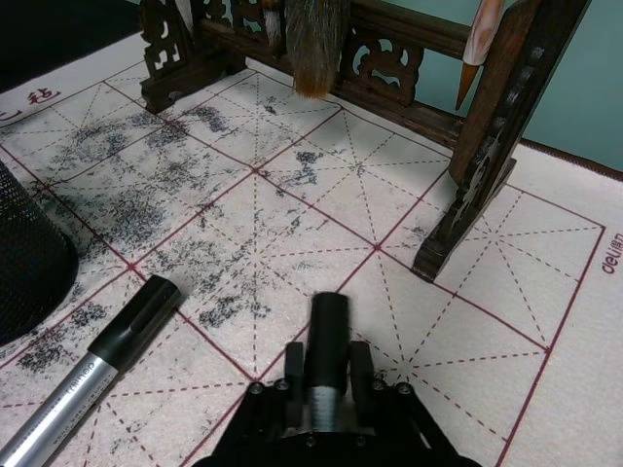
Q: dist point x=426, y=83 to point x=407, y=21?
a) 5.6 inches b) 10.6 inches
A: a)
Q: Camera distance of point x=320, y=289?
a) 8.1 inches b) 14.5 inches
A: a)
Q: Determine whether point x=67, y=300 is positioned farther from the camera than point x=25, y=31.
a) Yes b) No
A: b)
